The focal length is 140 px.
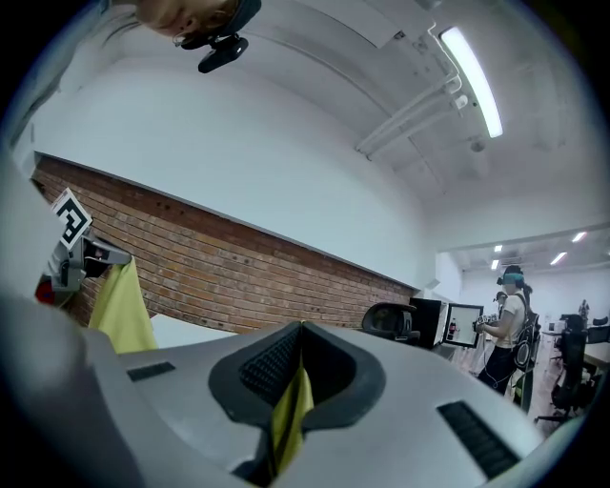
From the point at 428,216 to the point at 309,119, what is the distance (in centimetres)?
254.2

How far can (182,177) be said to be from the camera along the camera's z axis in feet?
2.151

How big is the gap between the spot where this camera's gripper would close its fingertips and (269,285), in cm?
93.9

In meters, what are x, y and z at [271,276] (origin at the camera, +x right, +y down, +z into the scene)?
(-0.243, 0.203, 1.000)

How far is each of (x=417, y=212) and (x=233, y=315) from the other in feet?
9.670

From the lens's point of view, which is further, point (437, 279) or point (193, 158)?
point (437, 279)

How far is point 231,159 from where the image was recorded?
803 millimetres

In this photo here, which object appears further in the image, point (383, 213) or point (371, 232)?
point (383, 213)

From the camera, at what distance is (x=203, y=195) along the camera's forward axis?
0.717 metres

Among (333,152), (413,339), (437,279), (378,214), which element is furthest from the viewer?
(437,279)

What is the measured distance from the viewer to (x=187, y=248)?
760mm

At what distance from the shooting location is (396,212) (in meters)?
1.696

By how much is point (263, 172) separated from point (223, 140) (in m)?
0.380

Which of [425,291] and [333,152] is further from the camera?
[425,291]

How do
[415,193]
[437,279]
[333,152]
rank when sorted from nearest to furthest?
[333,152] → [437,279] → [415,193]

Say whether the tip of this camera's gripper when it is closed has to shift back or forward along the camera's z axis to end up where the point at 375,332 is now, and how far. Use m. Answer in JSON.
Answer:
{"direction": "forward", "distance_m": 0.453}

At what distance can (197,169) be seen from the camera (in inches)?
27.56

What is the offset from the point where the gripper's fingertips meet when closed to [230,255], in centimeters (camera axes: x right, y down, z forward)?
(-48.8, -0.4, 78.0)

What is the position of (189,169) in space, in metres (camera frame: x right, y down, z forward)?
(-0.711, -0.487, 0.674)

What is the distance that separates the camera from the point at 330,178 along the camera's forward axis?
118.7 cm

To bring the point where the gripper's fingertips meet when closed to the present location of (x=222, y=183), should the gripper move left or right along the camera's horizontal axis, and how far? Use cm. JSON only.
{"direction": "left", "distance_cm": 50.4}

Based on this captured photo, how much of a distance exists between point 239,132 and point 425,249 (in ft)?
9.708

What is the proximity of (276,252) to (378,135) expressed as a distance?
1583mm

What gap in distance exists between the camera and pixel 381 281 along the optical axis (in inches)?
62.12

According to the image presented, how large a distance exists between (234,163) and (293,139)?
0.563 m

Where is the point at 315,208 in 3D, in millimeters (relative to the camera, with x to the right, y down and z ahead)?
(83, -310, 1081)

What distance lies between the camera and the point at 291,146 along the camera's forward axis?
1.033m
